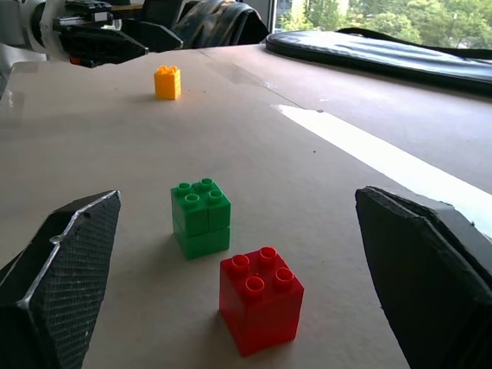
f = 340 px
If columns are counted from the image's right edge, is the red cube at (259, 298)'s column number minus the yellow cube at (167, 82)'s positive or negative?
=> negative
If paper is unrolled rightward across the image from beyond both, which of the yellow cube at (167, 82) or the red cube at (259, 298) vanishes under it first?
=> the yellow cube
Ranking the objects by how close they appear to the image's bottom edge, closest first, does the red cube at (259, 298) rank above the green cube at (200, 216)?
=> yes
If a sensor reports each object's distance from the lens in meters, which reading would be higher, the yellow cube at (167, 82) or the red cube at (259, 298)?
=> the yellow cube
